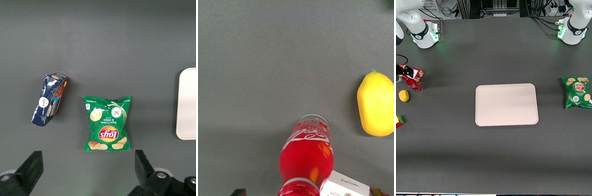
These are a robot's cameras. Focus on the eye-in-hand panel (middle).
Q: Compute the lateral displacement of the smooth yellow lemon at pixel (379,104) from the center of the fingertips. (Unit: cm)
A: right by 8.1
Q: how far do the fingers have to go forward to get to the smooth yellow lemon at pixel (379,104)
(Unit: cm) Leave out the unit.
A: 10.1
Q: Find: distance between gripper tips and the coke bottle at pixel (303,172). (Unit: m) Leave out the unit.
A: 0.016
